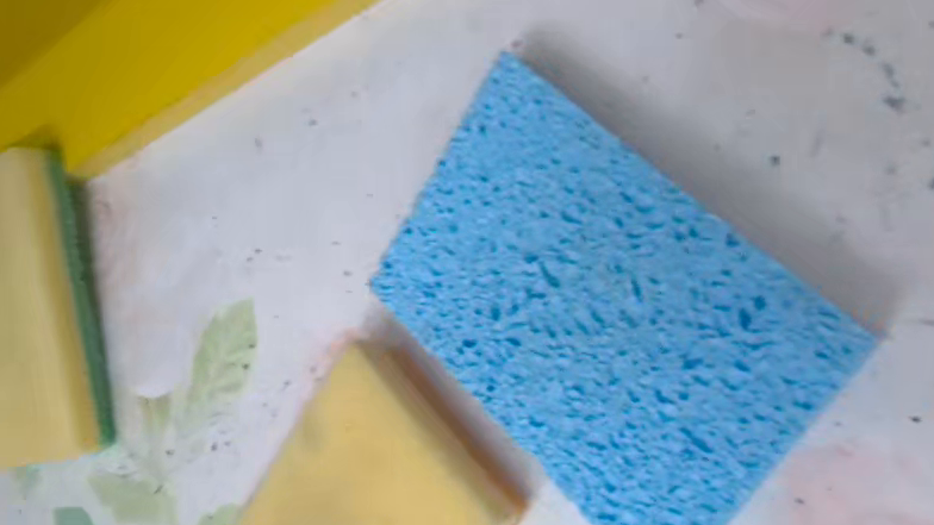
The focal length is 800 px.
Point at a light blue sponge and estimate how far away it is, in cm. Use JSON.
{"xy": [653, 356], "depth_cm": 19.8}
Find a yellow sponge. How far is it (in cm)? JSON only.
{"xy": [374, 519], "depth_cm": 23.8}
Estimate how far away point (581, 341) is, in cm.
20.9
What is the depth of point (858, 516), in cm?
18.8
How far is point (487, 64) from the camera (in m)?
0.240
